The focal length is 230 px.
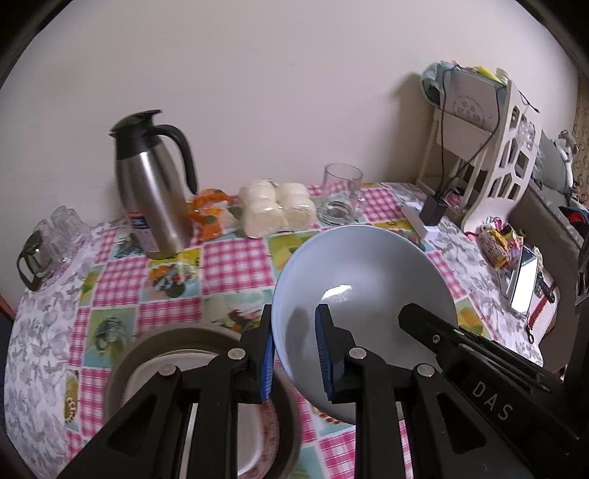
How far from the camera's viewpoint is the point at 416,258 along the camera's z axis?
0.137 m

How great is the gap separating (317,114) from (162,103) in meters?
0.380

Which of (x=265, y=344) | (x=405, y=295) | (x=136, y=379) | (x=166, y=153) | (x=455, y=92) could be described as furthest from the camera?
(x=455, y=92)

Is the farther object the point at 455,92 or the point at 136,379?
the point at 455,92

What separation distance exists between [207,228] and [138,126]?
235 millimetres

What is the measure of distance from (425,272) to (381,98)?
586 millimetres

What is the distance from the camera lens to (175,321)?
310 mm

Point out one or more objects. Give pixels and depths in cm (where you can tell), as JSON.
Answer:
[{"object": "pale blue bowl", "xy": [364, 291], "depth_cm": 15.1}, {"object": "white plate", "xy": [143, 376], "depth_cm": 19.4}, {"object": "phone", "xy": [523, 287]}, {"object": "glass mug", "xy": [341, 199]}, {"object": "white block", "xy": [419, 225], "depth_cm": 47.0}, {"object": "metal basin", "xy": [147, 346], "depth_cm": 22.1}]

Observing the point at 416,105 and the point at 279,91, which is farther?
the point at 416,105

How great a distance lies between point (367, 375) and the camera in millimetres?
66

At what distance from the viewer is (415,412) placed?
54 mm

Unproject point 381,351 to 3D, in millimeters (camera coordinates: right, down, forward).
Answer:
(60, 67, 135)

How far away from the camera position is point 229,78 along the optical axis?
0.376 meters

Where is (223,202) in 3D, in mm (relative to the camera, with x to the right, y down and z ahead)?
(-154, -111, 473)

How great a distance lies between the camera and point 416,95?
0.488 metres

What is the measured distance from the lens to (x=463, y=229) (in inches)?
19.69

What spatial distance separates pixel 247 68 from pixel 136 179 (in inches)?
13.33

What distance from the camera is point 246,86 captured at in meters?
0.400
